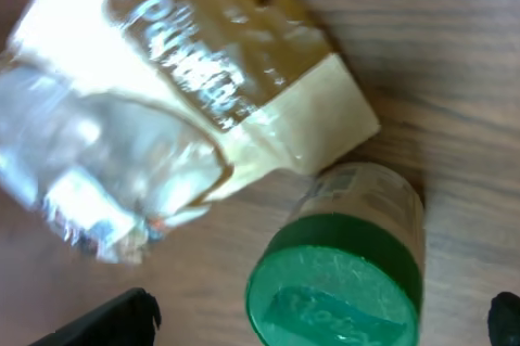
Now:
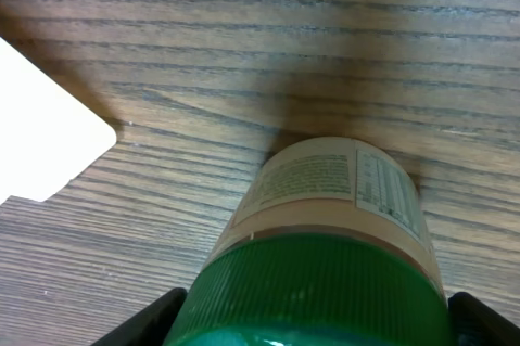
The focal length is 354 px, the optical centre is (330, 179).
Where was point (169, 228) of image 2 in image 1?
hidden
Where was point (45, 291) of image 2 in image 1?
hidden
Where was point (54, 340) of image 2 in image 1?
hidden
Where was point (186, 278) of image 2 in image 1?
hidden
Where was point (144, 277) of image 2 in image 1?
hidden
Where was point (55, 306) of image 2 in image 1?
hidden
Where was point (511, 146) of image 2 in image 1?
out of view
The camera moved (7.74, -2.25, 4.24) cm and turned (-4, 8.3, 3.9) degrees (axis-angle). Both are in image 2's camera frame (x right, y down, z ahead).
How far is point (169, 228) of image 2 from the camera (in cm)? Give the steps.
Match in image 1: hidden, so can't triangulate
Depth by eye ≈ 15.7 cm
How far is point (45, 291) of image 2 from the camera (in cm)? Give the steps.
Match in image 1: hidden, so can't triangulate
Depth by eye ≈ 18.4 cm
